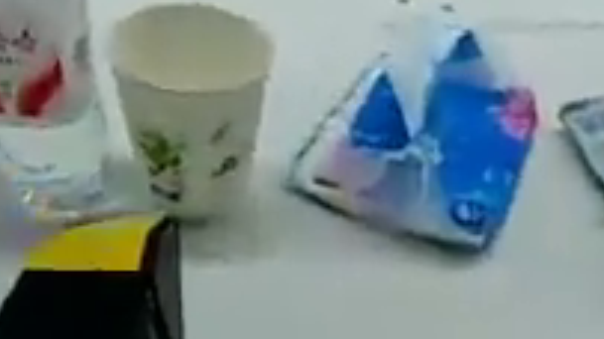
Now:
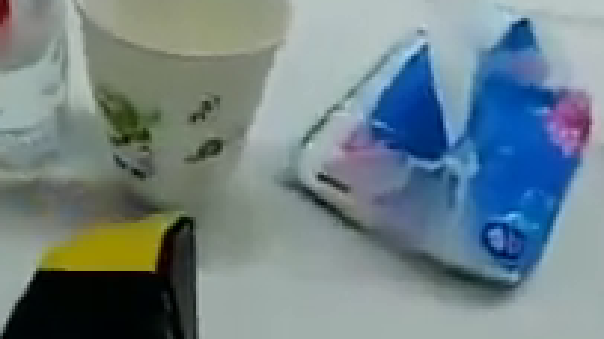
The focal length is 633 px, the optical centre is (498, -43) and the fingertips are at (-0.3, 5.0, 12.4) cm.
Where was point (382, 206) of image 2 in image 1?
[366, 196]
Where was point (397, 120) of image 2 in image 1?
[372, 129]
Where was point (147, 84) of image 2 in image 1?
[174, 119]
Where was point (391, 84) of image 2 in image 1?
[365, 102]
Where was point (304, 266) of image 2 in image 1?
[307, 253]
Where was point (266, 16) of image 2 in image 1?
[252, 53]
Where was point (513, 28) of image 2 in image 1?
[459, 42]
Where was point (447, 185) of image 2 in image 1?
[415, 172]
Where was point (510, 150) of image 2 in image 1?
[466, 139]
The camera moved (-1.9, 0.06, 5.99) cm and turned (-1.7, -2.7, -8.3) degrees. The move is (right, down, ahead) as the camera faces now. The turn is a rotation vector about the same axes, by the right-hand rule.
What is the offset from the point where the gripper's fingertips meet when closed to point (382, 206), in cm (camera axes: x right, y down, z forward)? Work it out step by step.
Same point in image 1: (366, 196)
Lens distortion: noticeable, but triangulation still works here
With the camera's turn undone = (366, 196) rotated by (1.7, 2.7, 8.3) degrees = (367, 154)
Disparity in y = 154 - 206 = -52 px
Pixels from centre = 154 - (-43) = 197 px
Depth = (focal length * move down - pixels from centre * move ahead) / disparity = (633 * 0.06 - 197 * 5.99) / (-52) = (37.98 - 1180.03) / (-52) = -1142.05 / (-52) = 22.0 cm
Right of the camera: about -4.3 cm
Down from the camera: about 9.2 cm
From the fingertips = (right, down, depth) - fingertips = (-4.3, 9.2, 22.0) - (-0.3, 5.0, 12.4) = (-4.0, 4.2, 9.6) cm
Would the fingertips close on that exact spot? no
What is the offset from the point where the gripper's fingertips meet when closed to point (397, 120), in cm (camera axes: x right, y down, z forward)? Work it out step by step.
Same point in image 1: (372, 129)
Lens distortion: small
With the camera's turn undone = (372, 129) rotated by (1.7, 2.7, 8.3) degrees = (382, 90)
Disparity in y = 90 - 120 = -30 px
Pixels from centre = 90 - (-43) = 133 px
Depth = (focal length * move down - pixels from centre * move ahead) / disparity = (633 * 0.06 - 133 * 5.99) / (-30) = (37.98 - 796.67) / (-30) = -758.69 / (-30) = 25.3 cm
Right of the camera: about -4.2 cm
Down from the camera: about 6.7 cm
From the fingertips = (right, down, depth) - fingertips = (-4.2, 6.7, 25.3) - (-0.3, 5.0, 12.4) = (-3.9, 1.7, 12.9) cm
Would the fingertips close on that exact spot? no
